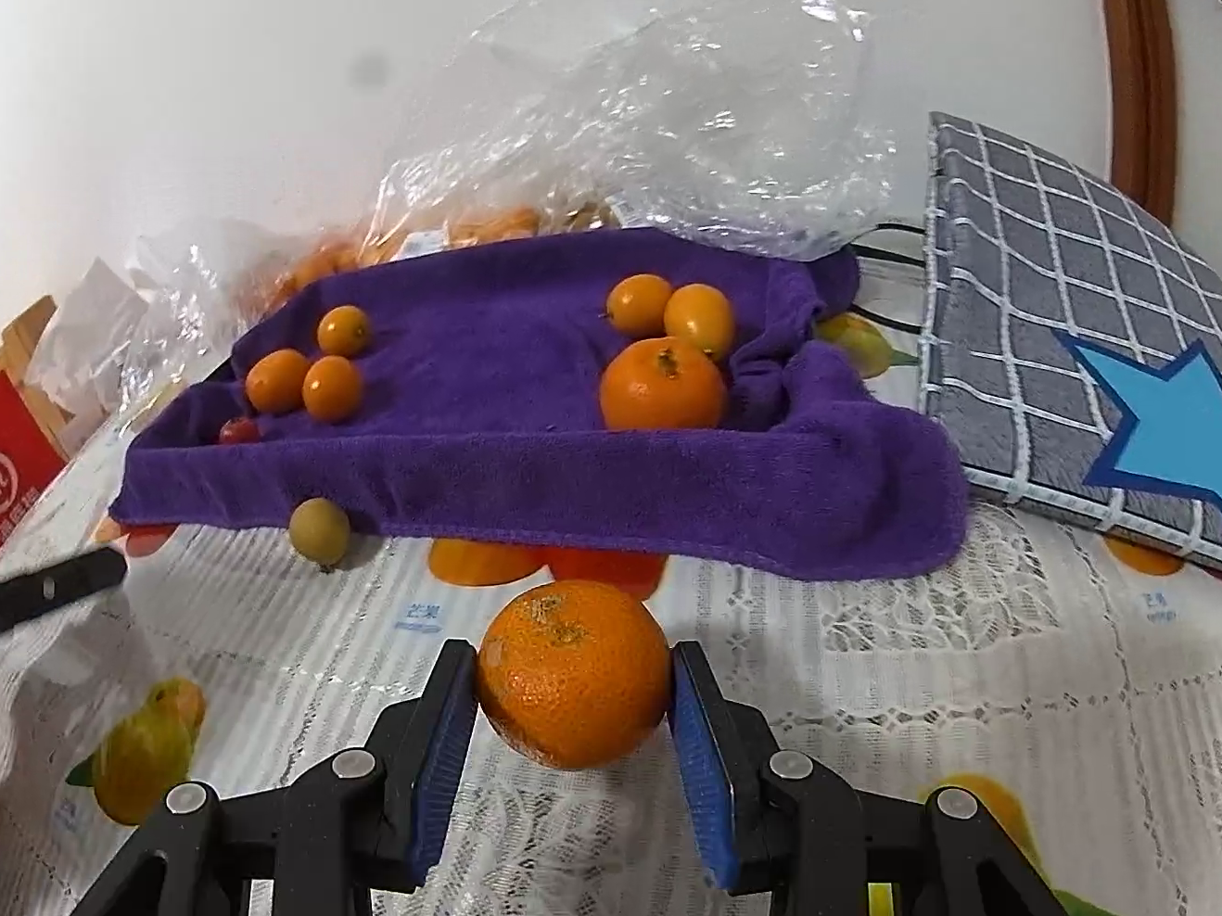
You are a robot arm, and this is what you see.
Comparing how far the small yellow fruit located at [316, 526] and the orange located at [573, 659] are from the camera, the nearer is the orange.
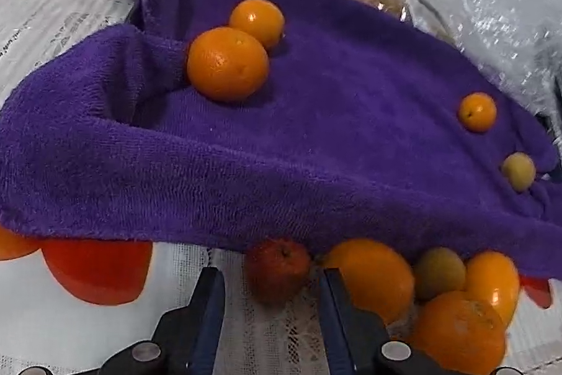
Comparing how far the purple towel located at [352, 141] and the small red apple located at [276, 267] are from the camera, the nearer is the small red apple.
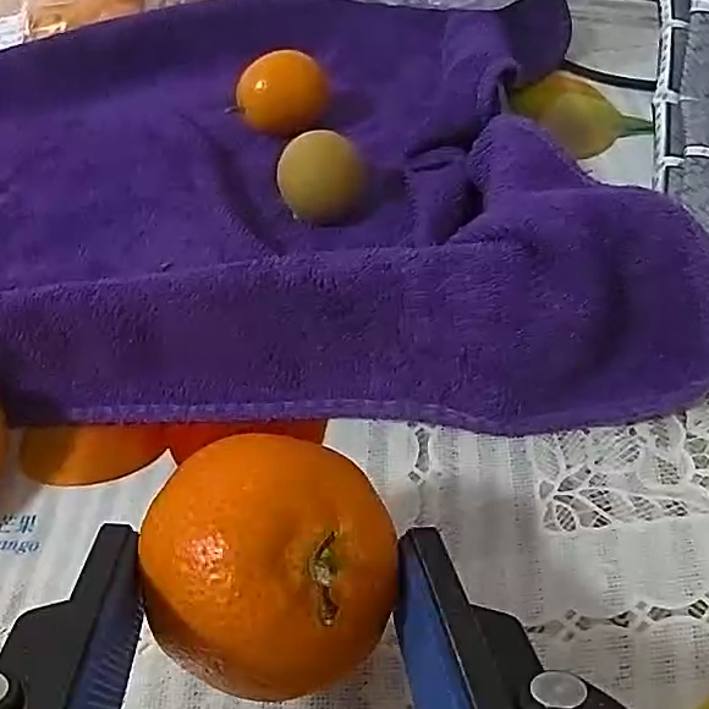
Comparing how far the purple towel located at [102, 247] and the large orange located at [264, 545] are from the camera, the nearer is the large orange.
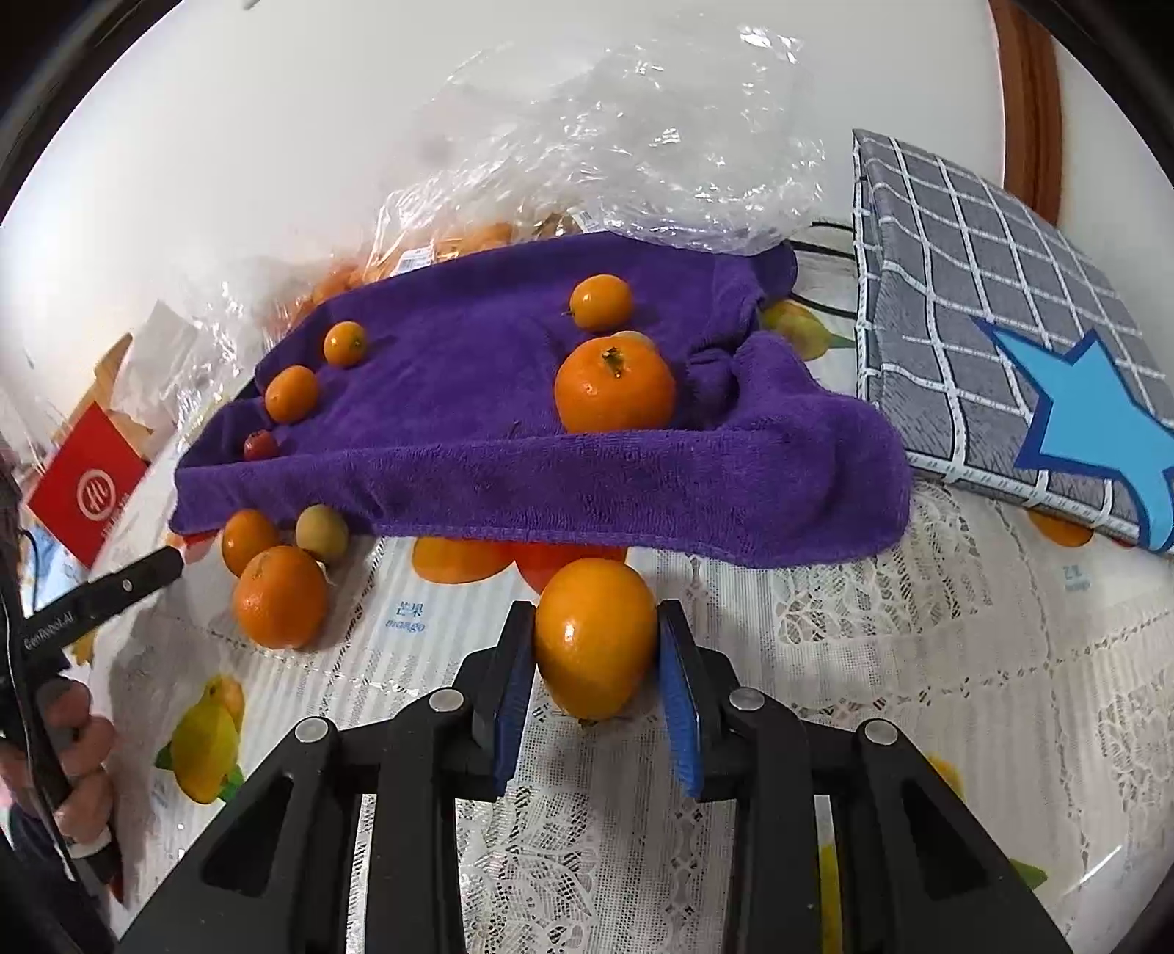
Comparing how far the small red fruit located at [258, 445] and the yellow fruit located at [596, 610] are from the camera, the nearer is the yellow fruit.
